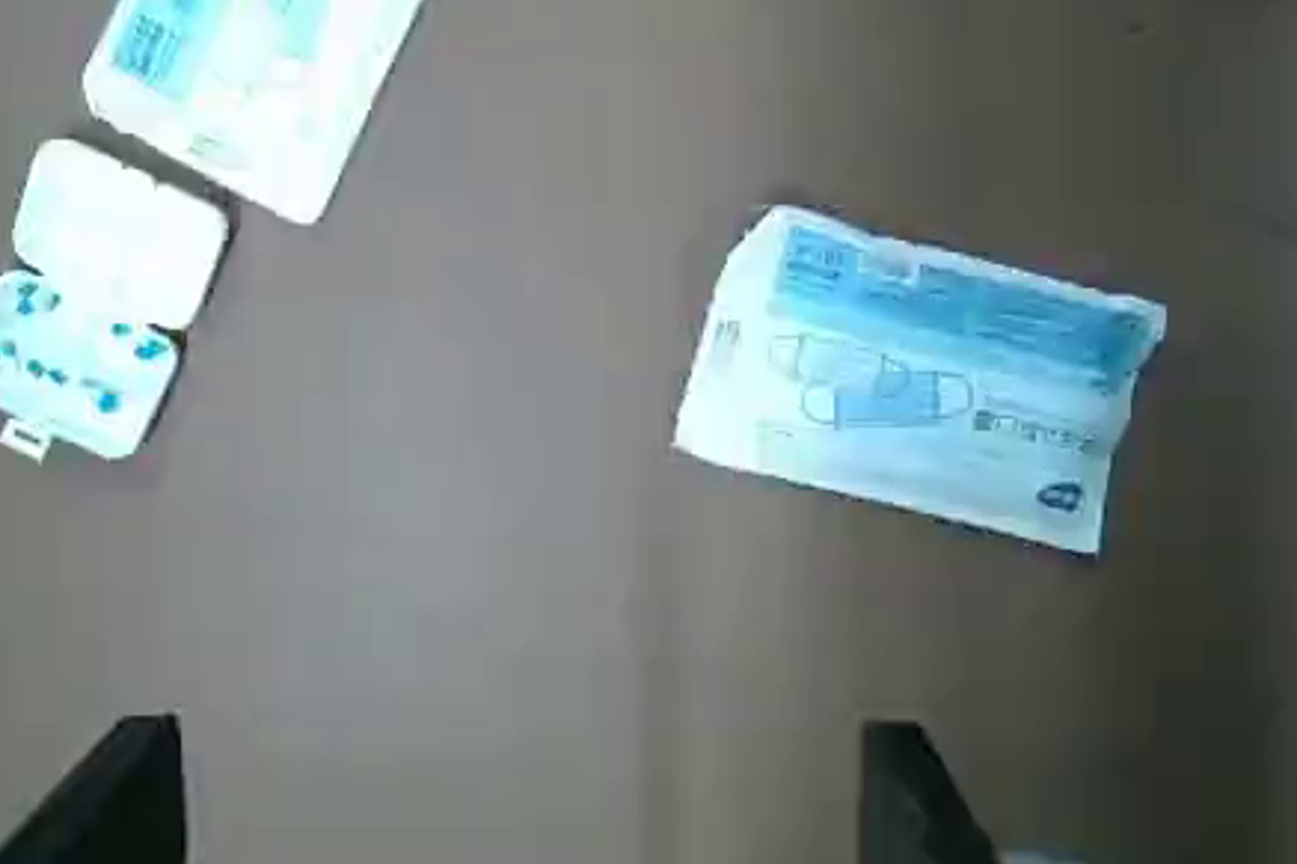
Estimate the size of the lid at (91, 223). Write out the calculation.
Actual size ≈ 11.0 cm
Edge pixels: (24, 194), (209, 276)
Size in the image = √((209 − 24)² + (276 − 194)²) = 202 px
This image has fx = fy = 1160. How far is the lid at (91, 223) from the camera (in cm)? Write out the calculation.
Depth = focal length × actual size / size in the image = 1160 × 11.0 / 202 = 63.2 cm
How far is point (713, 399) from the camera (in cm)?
63.6
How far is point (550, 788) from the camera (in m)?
0.678
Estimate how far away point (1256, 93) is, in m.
0.612
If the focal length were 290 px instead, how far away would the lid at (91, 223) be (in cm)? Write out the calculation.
Depth = focal length × actual size / size in the image = 290 × 11.0 / 202 = 15.8 cm
